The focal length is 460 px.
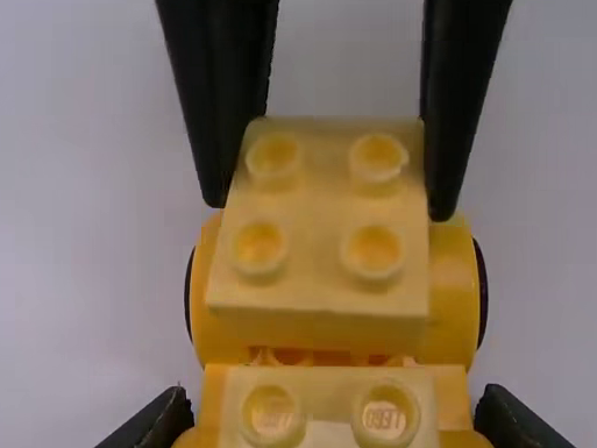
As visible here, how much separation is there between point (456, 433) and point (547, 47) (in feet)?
0.481

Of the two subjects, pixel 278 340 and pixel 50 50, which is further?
pixel 50 50

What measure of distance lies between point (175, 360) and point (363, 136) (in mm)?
73

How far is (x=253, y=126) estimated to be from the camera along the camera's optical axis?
0.264ft

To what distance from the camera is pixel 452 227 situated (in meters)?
0.087

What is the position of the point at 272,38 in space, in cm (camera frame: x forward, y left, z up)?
(9.8, 0.5, 3.9)

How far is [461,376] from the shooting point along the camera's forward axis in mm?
80

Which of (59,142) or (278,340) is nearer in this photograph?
(278,340)

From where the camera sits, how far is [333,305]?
0.062 metres

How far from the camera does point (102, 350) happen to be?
0.380ft

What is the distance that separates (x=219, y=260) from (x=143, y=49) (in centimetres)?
14.6

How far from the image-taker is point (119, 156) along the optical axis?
0.153 meters

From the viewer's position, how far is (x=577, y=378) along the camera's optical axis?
98 millimetres

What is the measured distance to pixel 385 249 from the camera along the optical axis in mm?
66

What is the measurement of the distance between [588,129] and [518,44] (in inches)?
1.76

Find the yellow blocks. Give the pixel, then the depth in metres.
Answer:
(318,281), 0.064 metres

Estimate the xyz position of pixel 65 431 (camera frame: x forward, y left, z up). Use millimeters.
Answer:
(106, 54, -49)

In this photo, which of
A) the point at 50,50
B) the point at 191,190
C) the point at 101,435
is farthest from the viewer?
the point at 50,50
